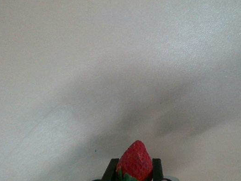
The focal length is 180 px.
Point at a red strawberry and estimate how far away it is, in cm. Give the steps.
Position in the image: (134, 165)
Endpoints: (116, 166), (152, 166)
Size in pixels = 152 - 116 = 36 px
Actual size ~ 2.9 cm
Depth = focal length * actual size / size in pixels = 180 * 2.9 / 36 = 14.5 cm
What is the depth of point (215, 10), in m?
0.177
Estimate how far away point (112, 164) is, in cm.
14.6
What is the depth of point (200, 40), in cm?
18.3
